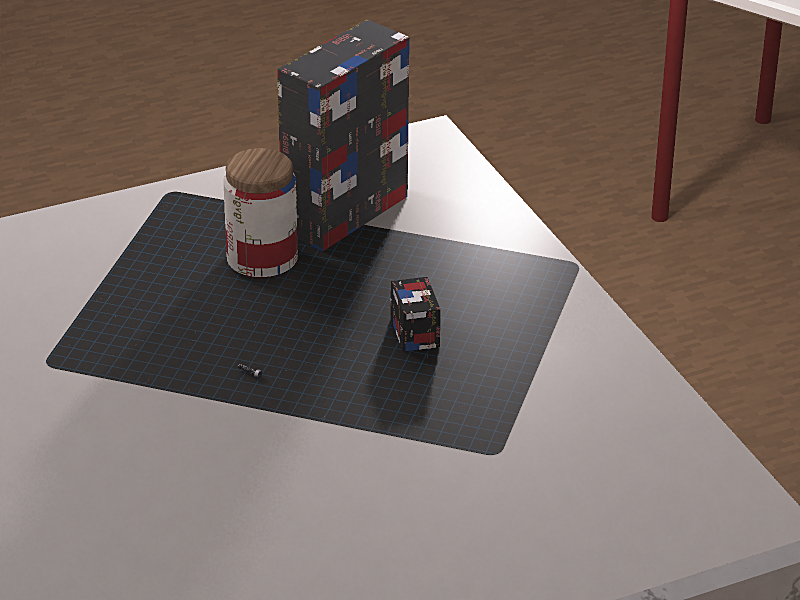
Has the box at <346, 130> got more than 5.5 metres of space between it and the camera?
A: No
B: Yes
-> A
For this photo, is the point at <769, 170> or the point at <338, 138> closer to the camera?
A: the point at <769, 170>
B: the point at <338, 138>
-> B
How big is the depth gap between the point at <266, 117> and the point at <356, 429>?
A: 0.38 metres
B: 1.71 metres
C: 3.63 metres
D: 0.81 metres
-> B
